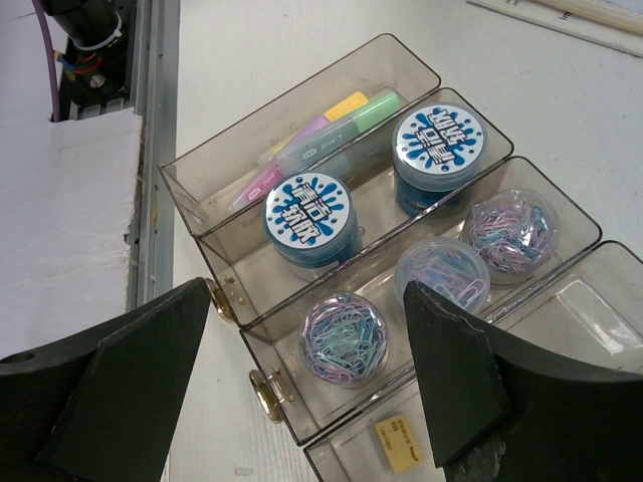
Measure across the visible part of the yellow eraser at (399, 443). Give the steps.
Actual span: about 2.2 cm
Opposite edges: (383, 450), (414, 437)
Apparent span = sqrt((414 - 383)^2 + (450 - 437)^2) = 34 px
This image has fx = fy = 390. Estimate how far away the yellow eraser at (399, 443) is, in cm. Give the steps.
Depth = focal length * actual span / apparent span = 390 * 2.2 / 34 = 25.2 cm
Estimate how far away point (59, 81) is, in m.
0.495
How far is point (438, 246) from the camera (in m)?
0.262
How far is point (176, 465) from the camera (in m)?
0.294
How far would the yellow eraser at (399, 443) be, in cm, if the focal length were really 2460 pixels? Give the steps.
Depth = focal length * actual span / apparent span = 2460 * 2.2 / 34 = 159.2 cm
